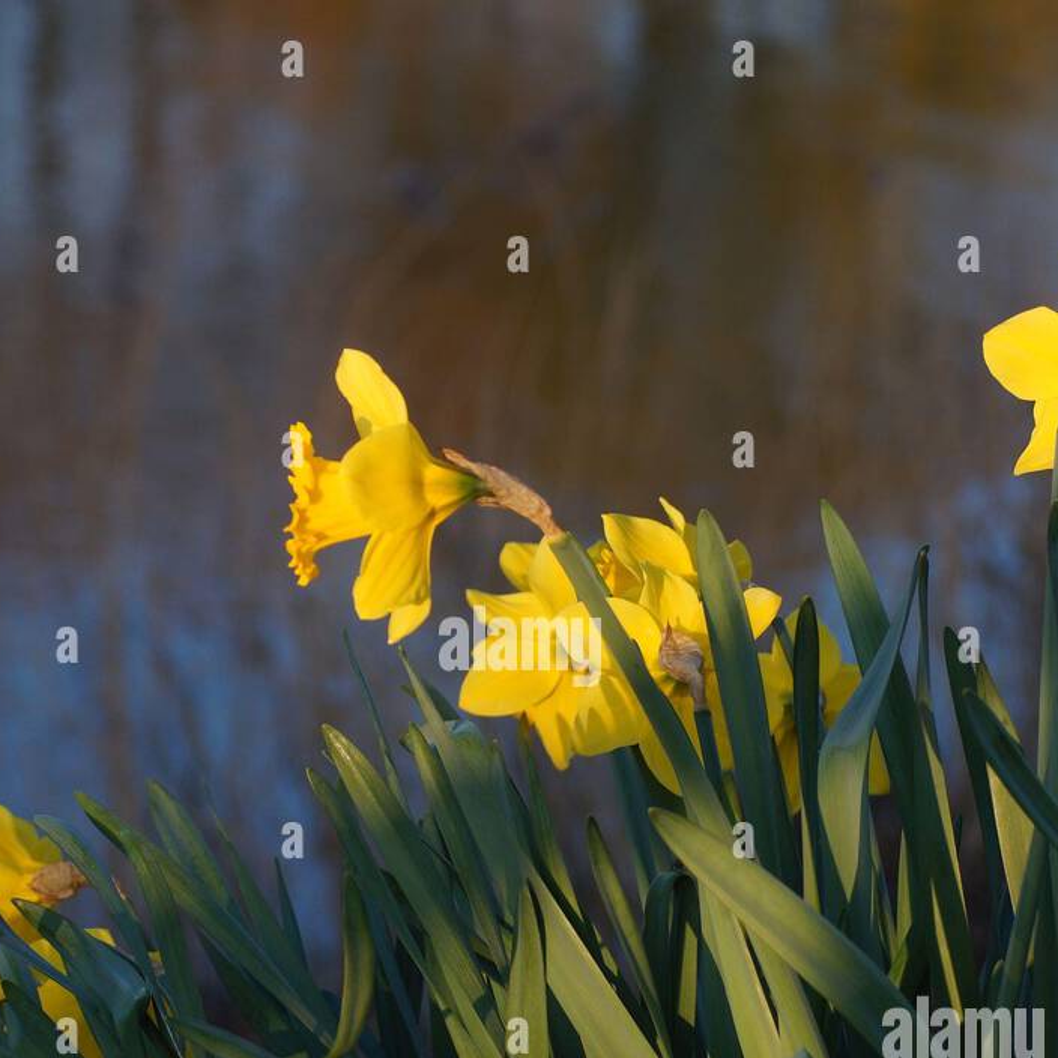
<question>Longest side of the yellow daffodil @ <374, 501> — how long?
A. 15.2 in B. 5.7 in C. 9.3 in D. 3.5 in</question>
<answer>D.</answer>
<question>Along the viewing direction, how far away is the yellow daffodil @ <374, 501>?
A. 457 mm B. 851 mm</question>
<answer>B.</answer>
